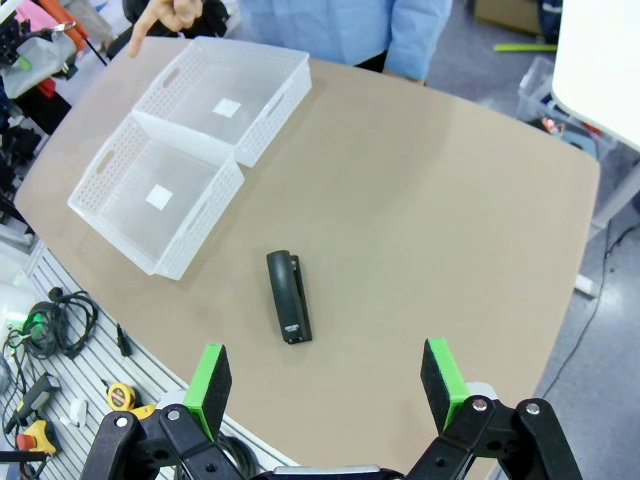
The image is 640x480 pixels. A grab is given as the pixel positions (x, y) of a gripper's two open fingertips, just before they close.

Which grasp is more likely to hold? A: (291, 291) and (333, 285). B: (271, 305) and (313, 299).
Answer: B

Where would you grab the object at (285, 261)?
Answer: [[272, 302], [310, 293]]

